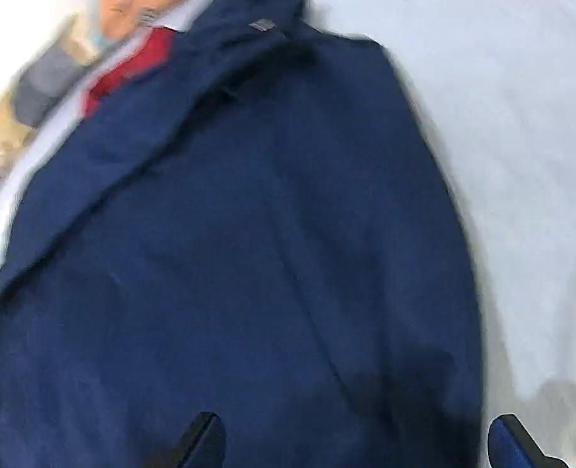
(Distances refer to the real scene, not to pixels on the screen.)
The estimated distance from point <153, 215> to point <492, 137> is two hundred eleven millimetres.
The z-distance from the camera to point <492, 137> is one hundred ninety millimetres.
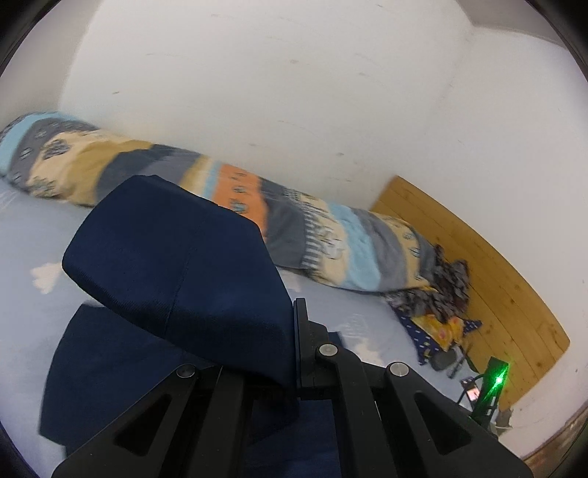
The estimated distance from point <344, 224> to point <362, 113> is six hundred seventy-five millimetres.
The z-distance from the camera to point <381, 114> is one thousand thirty millimetres.
